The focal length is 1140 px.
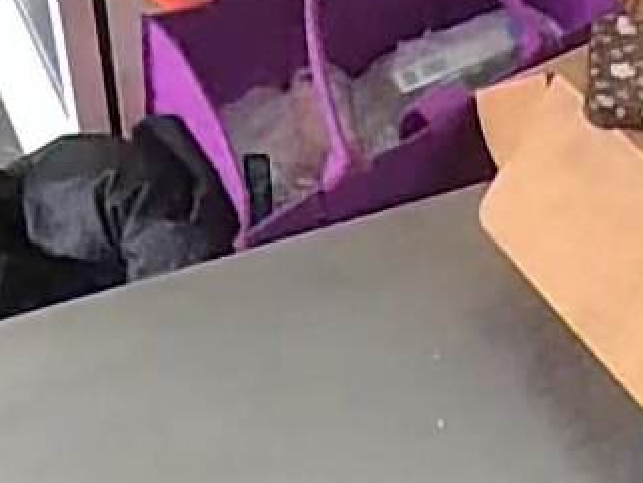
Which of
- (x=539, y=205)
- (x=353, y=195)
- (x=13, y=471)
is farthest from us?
(x=353, y=195)

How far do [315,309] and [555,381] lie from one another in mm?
125

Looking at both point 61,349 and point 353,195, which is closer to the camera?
point 61,349

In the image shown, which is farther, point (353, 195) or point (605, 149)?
point (353, 195)

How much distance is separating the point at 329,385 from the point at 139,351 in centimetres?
9.4

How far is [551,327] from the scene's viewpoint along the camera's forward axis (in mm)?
565

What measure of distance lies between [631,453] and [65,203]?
38.7 centimetres

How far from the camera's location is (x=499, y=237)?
0.571 metres

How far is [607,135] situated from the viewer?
55.1cm

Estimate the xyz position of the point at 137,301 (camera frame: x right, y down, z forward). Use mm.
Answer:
(-93, 30, 582)

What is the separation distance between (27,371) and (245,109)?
0.351 meters

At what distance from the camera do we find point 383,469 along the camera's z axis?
20.60 inches

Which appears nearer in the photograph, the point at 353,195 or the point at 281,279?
the point at 281,279

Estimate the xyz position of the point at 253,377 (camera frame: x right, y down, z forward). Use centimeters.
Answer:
(-3.3, 6.5, 55.1)

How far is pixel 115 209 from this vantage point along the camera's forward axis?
0.713m

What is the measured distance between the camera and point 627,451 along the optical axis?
0.530 metres

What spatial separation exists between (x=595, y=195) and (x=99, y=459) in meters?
0.264

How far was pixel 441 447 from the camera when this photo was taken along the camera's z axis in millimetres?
531

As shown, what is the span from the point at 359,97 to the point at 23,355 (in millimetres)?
384

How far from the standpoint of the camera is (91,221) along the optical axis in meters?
0.730

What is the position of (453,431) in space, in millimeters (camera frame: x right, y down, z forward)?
(63, 90, 537)

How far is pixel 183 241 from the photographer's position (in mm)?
693

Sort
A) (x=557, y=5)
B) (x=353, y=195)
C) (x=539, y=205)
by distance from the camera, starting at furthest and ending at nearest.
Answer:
1. (x=557, y=5)
2. (x=353, y=195)
3. (x=539, y=205)
